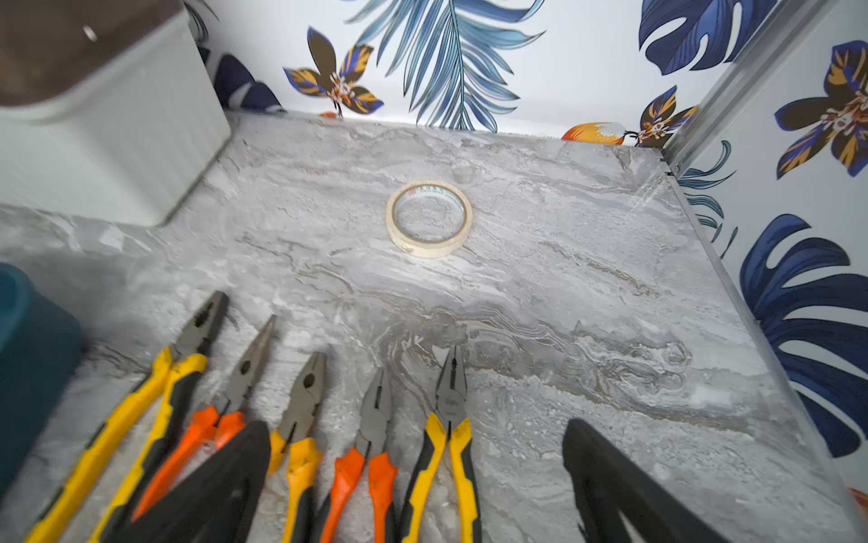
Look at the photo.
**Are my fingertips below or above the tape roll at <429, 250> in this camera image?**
Below.

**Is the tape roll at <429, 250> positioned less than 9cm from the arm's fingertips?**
No.

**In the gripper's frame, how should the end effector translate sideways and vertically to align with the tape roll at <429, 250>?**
Right by 0.7cm and down by 3.7cm.

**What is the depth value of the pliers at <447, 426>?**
About 23.4cm.

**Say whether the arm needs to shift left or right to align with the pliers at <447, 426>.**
Right.

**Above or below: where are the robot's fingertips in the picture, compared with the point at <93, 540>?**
Above.

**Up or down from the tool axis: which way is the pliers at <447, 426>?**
Down.

